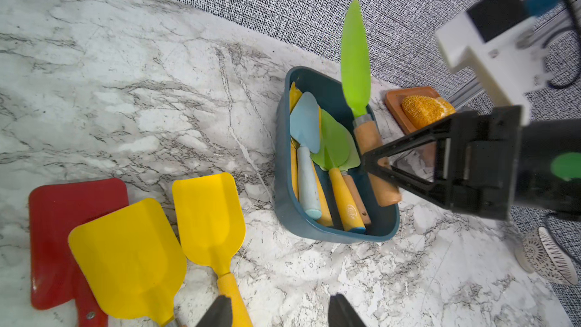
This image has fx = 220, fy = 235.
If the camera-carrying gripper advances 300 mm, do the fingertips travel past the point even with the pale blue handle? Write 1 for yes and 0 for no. 1
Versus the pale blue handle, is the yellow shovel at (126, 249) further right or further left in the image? Left.
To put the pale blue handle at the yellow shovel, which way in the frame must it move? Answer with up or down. Down.
